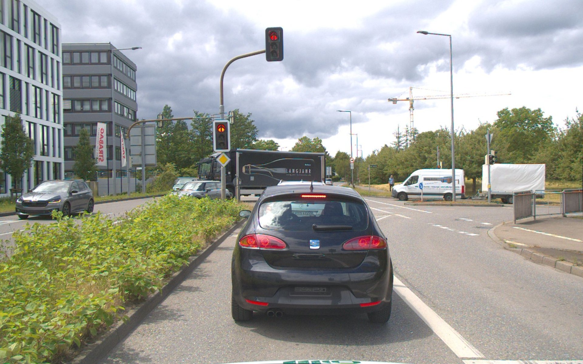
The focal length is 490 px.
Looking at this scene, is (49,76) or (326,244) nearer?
(326,244)

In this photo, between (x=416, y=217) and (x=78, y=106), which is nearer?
(x=416, y=217)

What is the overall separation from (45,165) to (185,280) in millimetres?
48686

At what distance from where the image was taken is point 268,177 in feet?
113

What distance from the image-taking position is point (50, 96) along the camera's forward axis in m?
51.3

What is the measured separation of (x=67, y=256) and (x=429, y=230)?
11.2 m

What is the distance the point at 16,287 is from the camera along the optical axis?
192 inches

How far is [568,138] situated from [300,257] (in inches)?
2004

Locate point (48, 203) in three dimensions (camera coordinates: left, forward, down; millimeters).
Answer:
(9355, 18510, 889)

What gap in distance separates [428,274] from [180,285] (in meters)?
3.98

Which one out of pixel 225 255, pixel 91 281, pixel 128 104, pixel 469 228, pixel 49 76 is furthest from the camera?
pixel 128 104

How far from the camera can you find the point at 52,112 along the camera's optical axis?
169 ft

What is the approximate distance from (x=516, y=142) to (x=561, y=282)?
202 feet

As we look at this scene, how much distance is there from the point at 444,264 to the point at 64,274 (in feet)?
21.3

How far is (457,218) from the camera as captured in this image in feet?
64.1

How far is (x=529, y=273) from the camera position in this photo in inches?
327

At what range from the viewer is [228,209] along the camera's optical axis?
1564 cm

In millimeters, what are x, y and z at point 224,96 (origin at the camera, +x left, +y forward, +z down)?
(2713, 18630, -3006)

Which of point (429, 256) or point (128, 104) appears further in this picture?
point (128, 104)

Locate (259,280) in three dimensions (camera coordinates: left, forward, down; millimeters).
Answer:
(363, 4820, 947)

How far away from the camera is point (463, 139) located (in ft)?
156

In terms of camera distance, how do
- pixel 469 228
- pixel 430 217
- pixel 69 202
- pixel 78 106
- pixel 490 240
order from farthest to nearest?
pixel 78 106 → pixel 430 217 → pixel 69 202 → pixel 469 228 → pixel 490 240

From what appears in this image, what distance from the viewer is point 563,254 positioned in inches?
357
